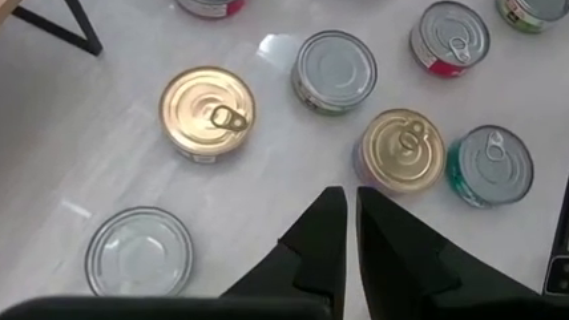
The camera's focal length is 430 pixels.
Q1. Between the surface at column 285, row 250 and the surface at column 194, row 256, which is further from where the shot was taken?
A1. surface at column 194, row 256

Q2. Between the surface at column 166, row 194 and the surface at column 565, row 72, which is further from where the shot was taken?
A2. surface at column 565, row 72

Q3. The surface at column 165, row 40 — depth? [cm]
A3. 44.9

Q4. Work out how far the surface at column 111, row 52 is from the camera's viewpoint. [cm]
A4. 43.7

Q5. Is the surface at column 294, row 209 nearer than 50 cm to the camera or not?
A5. yes

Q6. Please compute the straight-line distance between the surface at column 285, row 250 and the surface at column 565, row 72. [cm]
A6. 60.0

